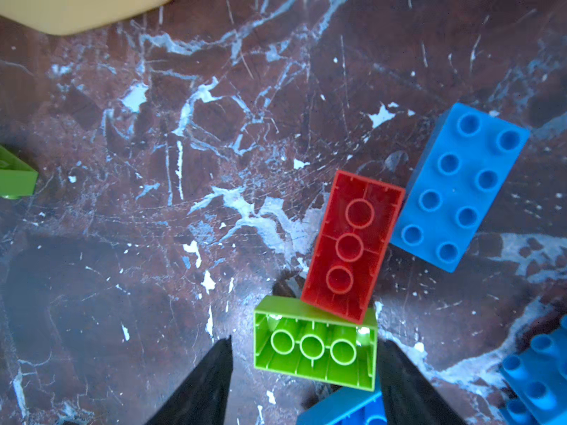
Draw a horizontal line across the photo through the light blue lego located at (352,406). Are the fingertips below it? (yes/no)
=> No.
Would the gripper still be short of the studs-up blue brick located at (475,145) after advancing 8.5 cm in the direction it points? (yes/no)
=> no
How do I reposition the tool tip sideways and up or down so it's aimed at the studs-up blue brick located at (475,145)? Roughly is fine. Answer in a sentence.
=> To point right at the studs-up blue brick located at (475,145), I need to shift 8 cm right and 7 cm up.
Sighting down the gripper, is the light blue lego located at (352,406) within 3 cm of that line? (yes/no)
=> no
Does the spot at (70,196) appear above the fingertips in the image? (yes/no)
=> Yes.
